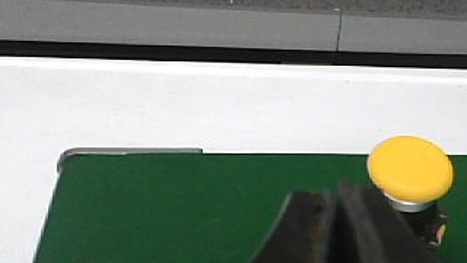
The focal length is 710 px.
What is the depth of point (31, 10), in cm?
56.9
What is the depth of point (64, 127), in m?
0.521
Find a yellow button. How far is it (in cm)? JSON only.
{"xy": [409, 168], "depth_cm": 30.7}
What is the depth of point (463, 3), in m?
0.580
